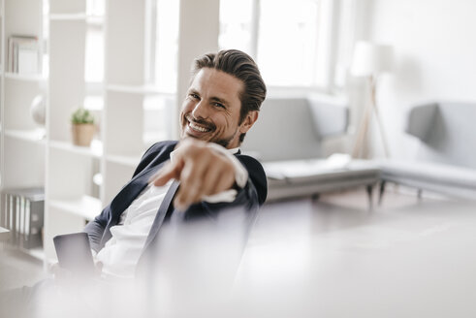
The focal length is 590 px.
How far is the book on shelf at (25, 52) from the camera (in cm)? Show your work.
Edge pixels: (23, 35), (23, 74)
Physical size ≈ 19.0 cm
Size in the image = 74 − 35 = 39 px
Depth = focal length × physical size ÷ size in the image = 590 × 19.0 ÷ 39 = 287.4 cm
